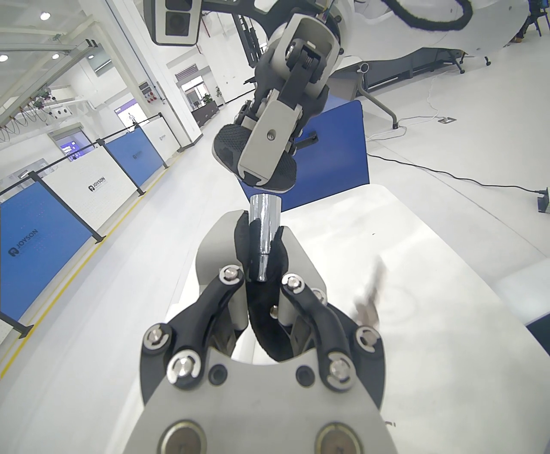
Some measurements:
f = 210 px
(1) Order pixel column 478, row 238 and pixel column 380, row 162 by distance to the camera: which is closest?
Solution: pixel column 478, row 238
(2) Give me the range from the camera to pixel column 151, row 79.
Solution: 4.64 meters
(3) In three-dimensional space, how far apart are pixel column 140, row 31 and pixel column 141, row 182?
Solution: 3.32 meters
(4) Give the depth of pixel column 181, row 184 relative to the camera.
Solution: 3.56 meters
